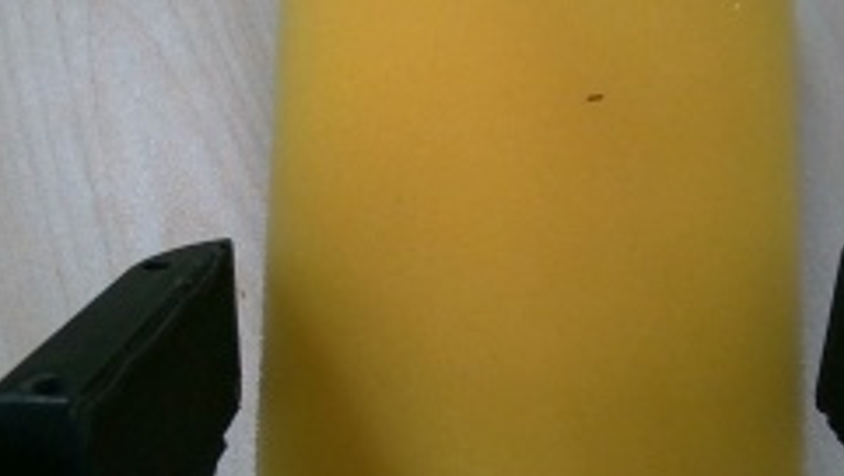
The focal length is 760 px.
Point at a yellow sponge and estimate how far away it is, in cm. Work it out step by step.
Pixel: (527, 278)
Edge pixels: (271, 274), (793, 274)
Size in the image = 793 - 271 = 522 px
True size ≈ 6.6 cm
Depth = focal length × true size / size in the image = 760 × 6.6 / 522 = 9.6 cm
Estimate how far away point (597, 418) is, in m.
0.093
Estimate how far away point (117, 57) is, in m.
0.135
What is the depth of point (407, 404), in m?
0.094
